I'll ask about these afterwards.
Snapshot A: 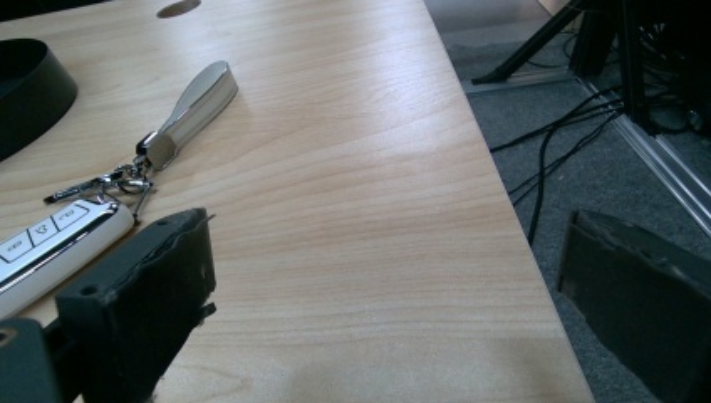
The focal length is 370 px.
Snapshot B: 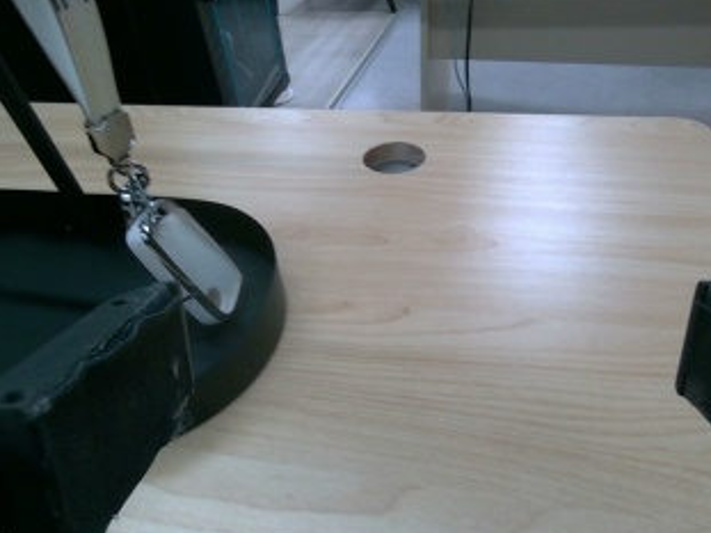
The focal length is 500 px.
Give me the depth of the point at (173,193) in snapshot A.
approximately 18.5 cm
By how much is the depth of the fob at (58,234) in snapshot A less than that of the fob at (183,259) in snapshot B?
8.2 cm
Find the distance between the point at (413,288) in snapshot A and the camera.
approximately 12.9 cm
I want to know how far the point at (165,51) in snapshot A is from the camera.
approximately 31.9 cm
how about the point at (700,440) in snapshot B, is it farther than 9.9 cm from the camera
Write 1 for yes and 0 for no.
1
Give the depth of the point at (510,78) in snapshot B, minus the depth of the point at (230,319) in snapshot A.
191.1 cm
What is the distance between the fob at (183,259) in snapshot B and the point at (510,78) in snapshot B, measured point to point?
approximately 210.3 cm
